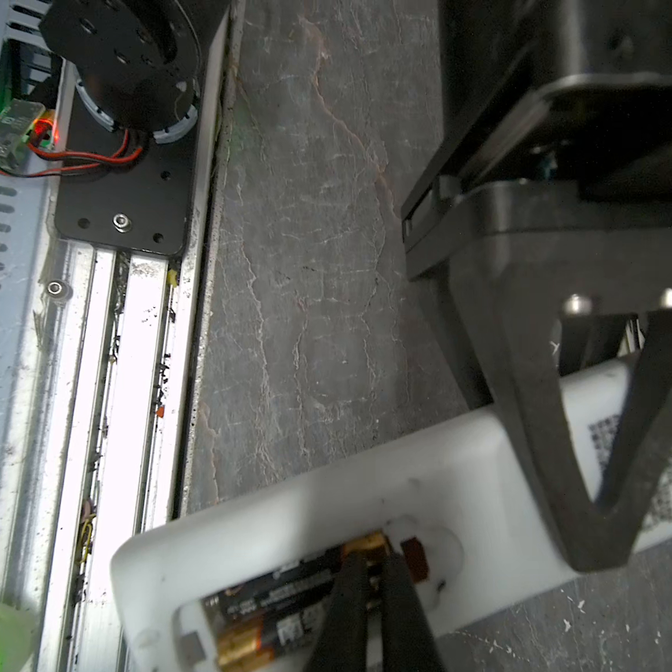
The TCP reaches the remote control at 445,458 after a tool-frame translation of 18 mm right, 21 mm up and 13 mm forward.
